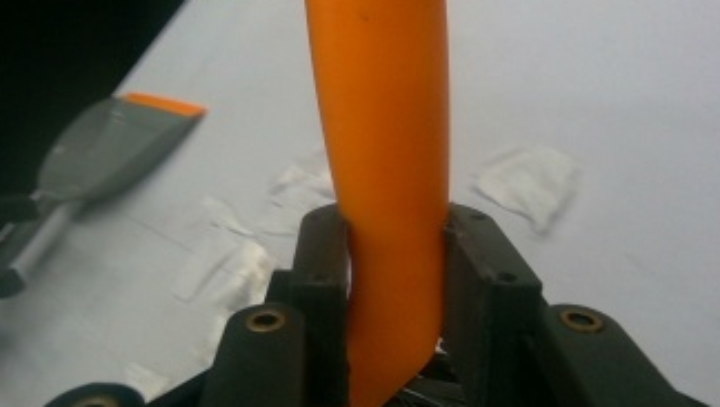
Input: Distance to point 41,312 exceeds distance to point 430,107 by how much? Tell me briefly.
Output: Around 32.6 centimetres deeper.
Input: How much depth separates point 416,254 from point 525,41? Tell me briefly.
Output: Looks like 21.1 centimetres.
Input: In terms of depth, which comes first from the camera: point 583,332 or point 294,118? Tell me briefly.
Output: Going with point 583,332.
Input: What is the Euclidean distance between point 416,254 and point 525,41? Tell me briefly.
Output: Approximately 25.6 centimetres.
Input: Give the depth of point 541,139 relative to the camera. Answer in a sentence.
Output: The camera is 26.4 centimetres from point 541,139.
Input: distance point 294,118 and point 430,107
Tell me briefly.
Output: Close to 30.7 centimetres.
